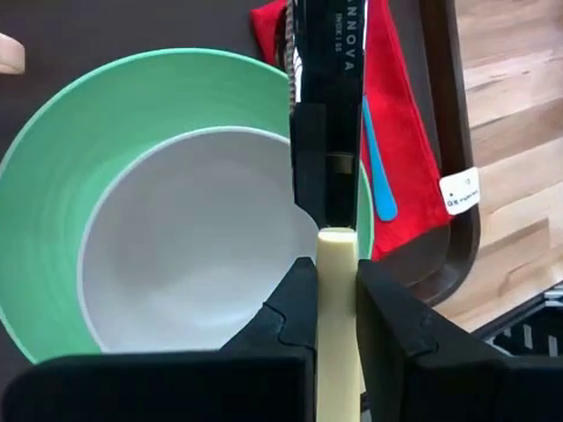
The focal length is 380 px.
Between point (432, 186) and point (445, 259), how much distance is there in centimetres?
8.6

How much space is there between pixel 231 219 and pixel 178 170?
0.058 m

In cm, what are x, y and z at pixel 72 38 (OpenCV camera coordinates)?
(-13.2, -10.9, 24.9)

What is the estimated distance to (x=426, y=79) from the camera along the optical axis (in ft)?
1.116

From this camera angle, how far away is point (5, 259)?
0.229 metres

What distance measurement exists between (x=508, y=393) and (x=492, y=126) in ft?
1.323

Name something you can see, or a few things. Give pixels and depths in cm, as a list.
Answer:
- white tag [460, 191]: 33.9 cm
- slim cream-coloured handle [337, 306]: 9.6 cm

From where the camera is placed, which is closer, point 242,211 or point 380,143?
point 242,211

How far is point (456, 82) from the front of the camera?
1.079ft

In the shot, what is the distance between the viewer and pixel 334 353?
0.316 feet

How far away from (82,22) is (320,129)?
0.236 metres

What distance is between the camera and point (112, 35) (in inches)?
10.06

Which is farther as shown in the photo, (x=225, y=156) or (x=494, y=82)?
(x=494, y=82)

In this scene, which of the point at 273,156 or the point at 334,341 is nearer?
the point at 334,341

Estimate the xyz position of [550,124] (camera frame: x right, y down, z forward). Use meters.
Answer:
(0.302, -0.097, 0.403)

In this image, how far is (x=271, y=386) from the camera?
0.036 m

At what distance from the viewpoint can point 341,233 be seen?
9.4 cm

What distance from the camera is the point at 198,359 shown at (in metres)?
0.036
